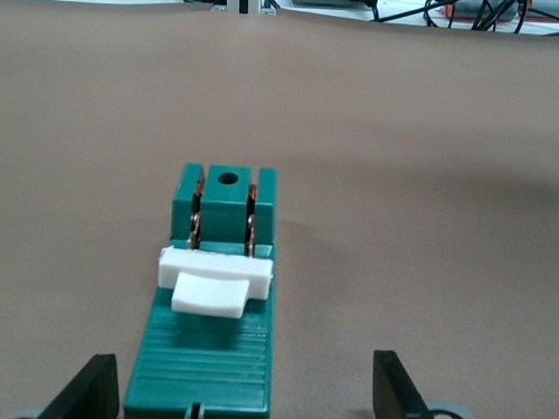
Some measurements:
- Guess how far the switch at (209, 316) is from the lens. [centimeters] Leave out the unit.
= 14.3
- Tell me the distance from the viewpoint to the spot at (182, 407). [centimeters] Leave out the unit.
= 12.0
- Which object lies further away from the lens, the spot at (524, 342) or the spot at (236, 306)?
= spot at (524, 342)
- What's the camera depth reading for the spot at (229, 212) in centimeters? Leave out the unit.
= 16.7
